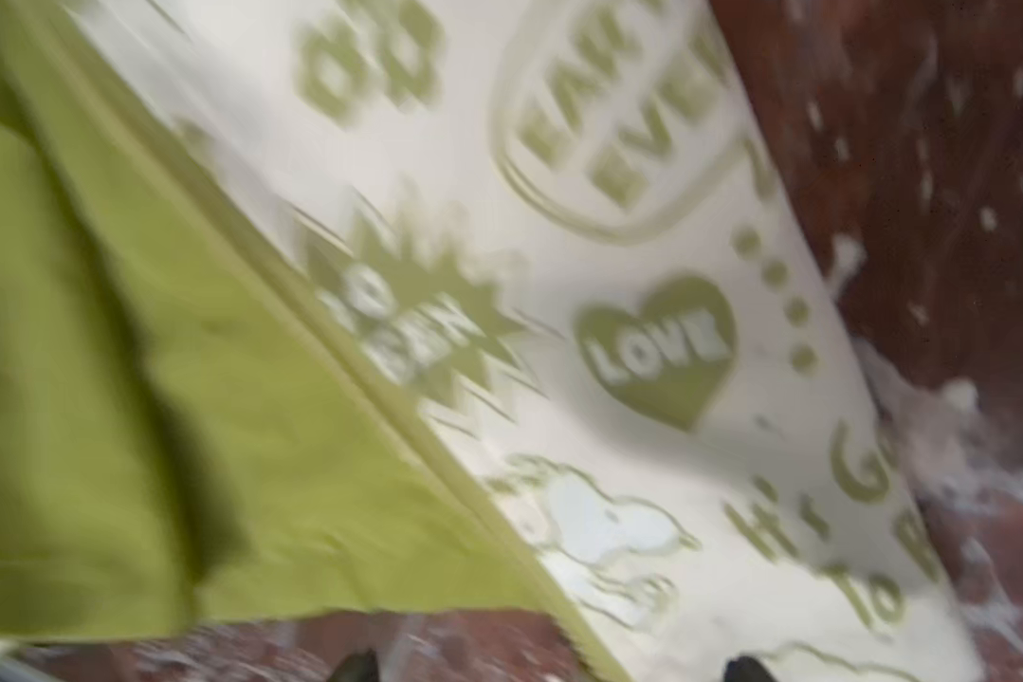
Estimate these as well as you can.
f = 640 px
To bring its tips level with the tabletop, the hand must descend 50 mm.
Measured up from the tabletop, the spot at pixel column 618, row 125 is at 17 mm.
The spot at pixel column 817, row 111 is 0 mm above the tabletop.
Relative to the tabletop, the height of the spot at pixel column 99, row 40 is 15 mm.
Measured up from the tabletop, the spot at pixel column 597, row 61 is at 17 mm.
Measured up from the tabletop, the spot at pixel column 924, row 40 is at 0 mm.
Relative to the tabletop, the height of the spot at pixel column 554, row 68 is 16 mm.
